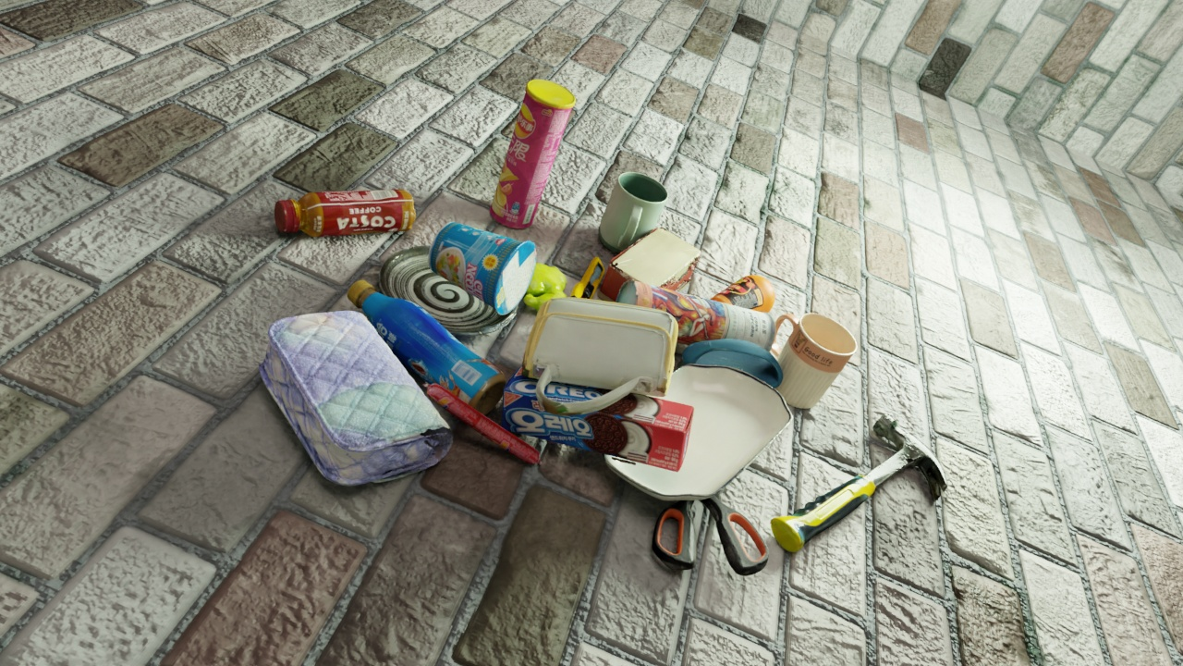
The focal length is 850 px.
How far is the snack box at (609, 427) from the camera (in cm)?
93.0
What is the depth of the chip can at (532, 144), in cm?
122.7
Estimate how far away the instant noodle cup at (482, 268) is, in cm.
106.0
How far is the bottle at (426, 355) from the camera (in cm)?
96.3
